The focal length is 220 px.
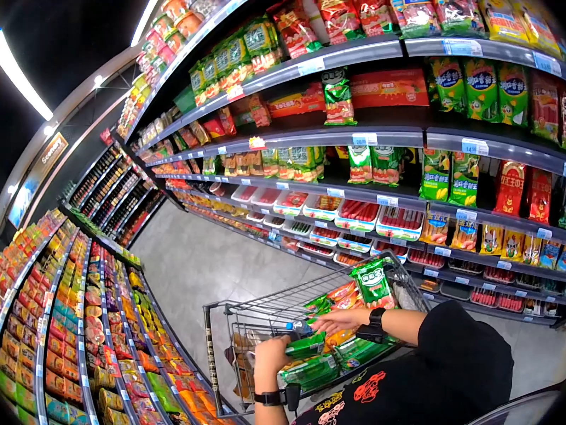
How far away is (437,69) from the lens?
0.39 meters

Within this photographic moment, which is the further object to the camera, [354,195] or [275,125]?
[275,125]

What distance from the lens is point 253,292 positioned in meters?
1.84

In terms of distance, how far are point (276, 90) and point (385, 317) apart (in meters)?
0.96

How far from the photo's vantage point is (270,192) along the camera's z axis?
62.47 inches

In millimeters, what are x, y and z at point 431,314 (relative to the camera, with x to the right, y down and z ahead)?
(261, 178, 287)

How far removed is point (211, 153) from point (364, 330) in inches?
49.04

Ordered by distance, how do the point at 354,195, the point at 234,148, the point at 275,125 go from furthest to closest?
the point at 234,148, the point at 275,125, the point at 354,195

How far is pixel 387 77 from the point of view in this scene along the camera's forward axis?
535 mm

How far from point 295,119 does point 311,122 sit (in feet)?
0.25

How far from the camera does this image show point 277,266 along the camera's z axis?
1.99 m

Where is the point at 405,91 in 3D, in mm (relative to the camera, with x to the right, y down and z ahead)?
(384, -378, 526)

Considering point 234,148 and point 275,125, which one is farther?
point 234,148

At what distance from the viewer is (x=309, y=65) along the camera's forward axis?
0.48 metres

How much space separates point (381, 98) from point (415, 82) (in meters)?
0.14

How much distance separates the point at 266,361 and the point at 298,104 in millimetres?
930

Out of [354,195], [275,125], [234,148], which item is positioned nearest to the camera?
[354,195]

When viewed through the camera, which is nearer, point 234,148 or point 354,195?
point 354,195

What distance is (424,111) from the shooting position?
538mm

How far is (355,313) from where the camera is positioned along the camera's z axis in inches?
19.81

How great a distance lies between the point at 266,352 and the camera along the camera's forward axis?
1.378 ft

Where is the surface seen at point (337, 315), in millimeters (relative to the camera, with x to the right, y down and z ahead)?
(149, 277, 530)

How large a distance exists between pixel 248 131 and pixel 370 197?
721 mm
